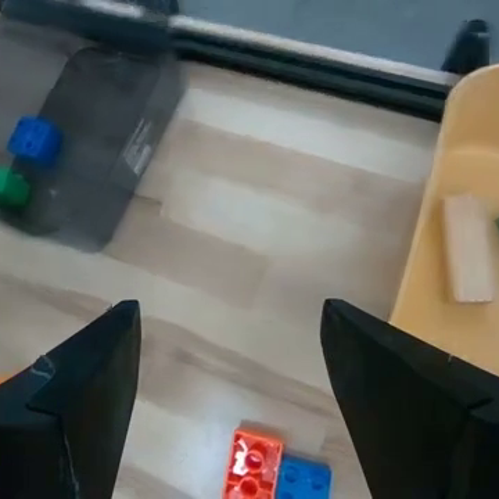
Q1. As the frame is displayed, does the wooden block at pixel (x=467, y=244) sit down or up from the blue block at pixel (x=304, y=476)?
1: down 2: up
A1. 2

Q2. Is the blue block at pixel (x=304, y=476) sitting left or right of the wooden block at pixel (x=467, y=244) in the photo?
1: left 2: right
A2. 1

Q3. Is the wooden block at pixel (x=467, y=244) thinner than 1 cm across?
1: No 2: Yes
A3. 1

